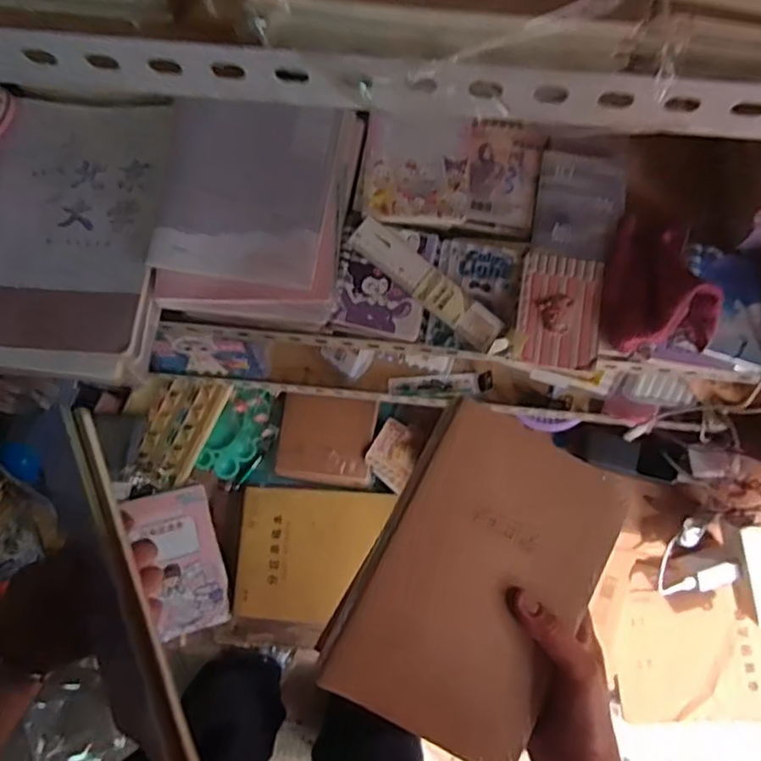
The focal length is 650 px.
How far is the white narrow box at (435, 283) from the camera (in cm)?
59.2
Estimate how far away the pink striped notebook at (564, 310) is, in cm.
59.2
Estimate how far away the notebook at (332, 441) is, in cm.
99.0
